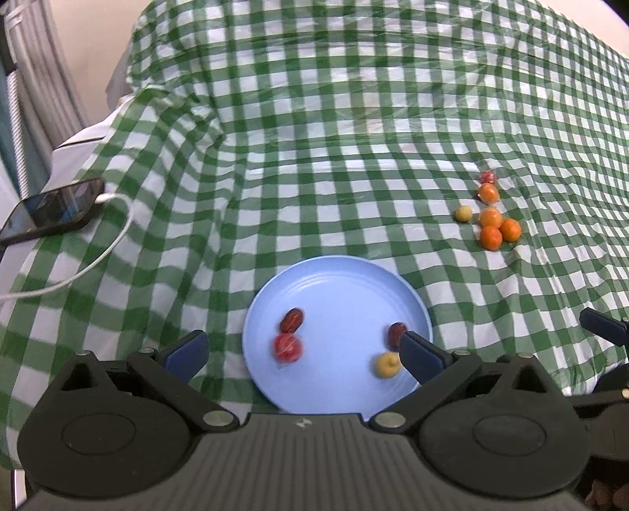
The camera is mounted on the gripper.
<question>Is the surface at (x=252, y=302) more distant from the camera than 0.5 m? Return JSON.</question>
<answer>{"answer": false}</answer>
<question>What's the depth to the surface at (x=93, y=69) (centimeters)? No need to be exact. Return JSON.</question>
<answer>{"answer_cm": 57}</answer>
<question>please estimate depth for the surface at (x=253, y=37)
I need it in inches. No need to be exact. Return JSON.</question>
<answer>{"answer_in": 17}</answer>
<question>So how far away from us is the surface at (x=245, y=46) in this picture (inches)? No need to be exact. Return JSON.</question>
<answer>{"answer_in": 18}</answer>
